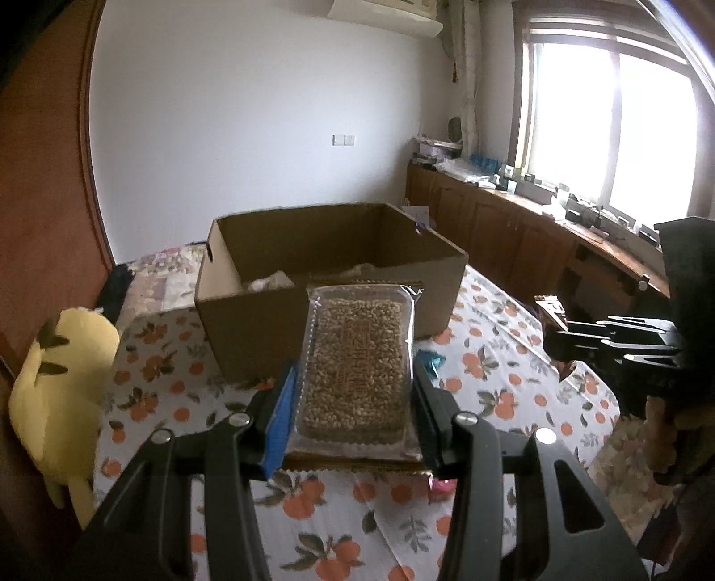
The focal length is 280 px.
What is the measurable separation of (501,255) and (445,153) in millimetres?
1000

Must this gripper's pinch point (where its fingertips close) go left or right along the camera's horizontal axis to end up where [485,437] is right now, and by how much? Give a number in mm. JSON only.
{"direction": "right", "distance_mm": 38}

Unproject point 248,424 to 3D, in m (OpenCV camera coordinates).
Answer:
(-0.033, 0.040, 0.074)

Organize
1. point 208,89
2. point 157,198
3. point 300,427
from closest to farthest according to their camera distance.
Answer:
point 300,427 → point 208,89 → point 157,198

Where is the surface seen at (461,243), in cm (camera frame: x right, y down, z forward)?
(75.5, -37.4, 181.6)

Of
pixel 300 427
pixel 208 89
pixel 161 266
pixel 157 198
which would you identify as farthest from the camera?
pixel 157 198

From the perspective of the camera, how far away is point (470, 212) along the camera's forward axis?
1667 mm

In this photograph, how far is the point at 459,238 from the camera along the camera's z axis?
5.994 ft

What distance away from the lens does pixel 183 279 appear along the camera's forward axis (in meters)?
0.914

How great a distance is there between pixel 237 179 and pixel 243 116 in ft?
1.541

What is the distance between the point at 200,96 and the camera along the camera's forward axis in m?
1.250

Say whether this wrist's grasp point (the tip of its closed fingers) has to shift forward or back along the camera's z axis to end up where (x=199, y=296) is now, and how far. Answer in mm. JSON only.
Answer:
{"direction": "forward", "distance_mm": 91}

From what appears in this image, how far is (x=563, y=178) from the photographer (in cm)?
135.5

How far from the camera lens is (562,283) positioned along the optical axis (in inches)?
45.10

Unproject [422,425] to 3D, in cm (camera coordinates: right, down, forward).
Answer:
(2.3, 4.4, 8.5)

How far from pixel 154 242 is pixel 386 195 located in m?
1.961

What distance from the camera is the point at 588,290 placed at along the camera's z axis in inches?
42.80

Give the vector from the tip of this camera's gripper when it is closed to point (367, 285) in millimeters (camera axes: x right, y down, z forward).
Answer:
(7, -40, 9)

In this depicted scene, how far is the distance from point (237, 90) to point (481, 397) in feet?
6.784

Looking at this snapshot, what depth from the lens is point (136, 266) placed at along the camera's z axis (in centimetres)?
90.3

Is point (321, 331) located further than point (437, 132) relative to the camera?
No

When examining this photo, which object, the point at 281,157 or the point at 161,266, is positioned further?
the point at 281,157

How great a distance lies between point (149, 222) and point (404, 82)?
2.274 m

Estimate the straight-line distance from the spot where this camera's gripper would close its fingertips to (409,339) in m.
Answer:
0.031

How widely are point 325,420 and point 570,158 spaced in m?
2.120

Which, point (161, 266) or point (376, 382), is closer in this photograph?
point (376, 382)

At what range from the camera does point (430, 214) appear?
2.062 meters
